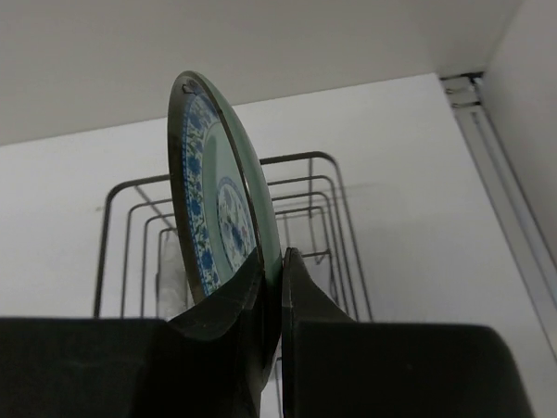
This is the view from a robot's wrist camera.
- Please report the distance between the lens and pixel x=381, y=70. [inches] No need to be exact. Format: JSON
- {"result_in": 21}
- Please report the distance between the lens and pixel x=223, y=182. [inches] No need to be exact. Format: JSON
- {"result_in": 8}
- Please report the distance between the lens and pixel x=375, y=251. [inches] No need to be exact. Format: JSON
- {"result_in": 17}
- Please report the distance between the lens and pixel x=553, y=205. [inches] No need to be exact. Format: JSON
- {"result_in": 17}
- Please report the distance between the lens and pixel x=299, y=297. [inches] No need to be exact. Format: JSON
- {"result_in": 4}
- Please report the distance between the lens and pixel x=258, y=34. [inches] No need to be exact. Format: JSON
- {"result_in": 18}
